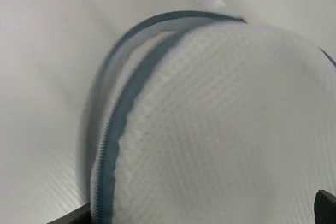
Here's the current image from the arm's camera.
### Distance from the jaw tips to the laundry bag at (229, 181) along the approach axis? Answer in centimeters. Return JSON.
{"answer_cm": 0.6}

